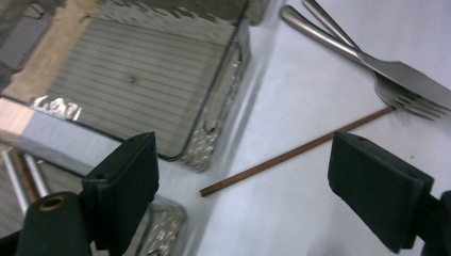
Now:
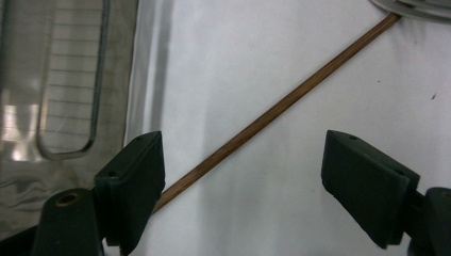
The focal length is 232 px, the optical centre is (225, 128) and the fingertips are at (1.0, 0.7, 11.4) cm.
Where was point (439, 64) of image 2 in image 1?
[417, 139]
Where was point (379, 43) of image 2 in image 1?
[382, 119]
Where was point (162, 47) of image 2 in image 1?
[253, 93]
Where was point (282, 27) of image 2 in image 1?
[326, 98]
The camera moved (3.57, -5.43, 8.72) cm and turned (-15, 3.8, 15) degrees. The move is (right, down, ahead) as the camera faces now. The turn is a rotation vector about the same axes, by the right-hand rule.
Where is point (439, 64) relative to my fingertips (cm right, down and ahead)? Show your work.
Match in image 1: (417, 139)
Lens distortion: small
With the camera's turn undone = (417, 139) rotated by (15, -3.8, -15) degrees = (390, 30)
Disparity in x = 390 - 439 = -49 px
Pixels from centre = 390 - 225 = 165 px
Depth = (focal length × move right - pixels from centre × move ahead) / disparity = (232 × 3.57 - 165 × 8.72) / (-49) = (828.24 - 1438.8) / (-49) = -610.56 / (-49) = 12.5 cm
Right of the camera ≈ 11.7 cm
Down from the camera ≈ -3.5 cm
Offset = (right, down, depth) - fingertips = (11.7, -3.5, 12.5) - (1.0, 0.7, 11.4) = (10.7, -4.2, 1.1) cm
Between the fingers? no
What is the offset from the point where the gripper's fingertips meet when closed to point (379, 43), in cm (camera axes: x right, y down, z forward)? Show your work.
Match in image 1: (382, 119)
Lens distortion: small
With the camera's turn undone = (382, 119) rotated by (15, -3.8, -15) degrees = (355, 18)
Disparity in y = 18 - 43 = -25 px
Pixels from centre = 18 - 128 = -110 px
Depth = (focal length × move down - pixels from centre × move ahead) / disparity = (232 × (-5.43) - (-110) × 8.72) / (-25) = (-1259.76 - (-959.2)) / (-25) = -300.56 / (-25) = 12.0 cm
Right of the camera = (x - centre x) × depth / focal length = (379 - 225) × 12.0 / 232 = 8.0 cm
Down from the camera = (y - centre y) × depth / focal length = (43 - 128) × 12.0 / 232 = -4.4 cm
Offset = (right, down, depth) - fingertips = (8.0, -4.4, 12.0) - (1.0, 0.7, 11.4) = (7.0, -5.1, 0.6) cm
Between the fingers? no
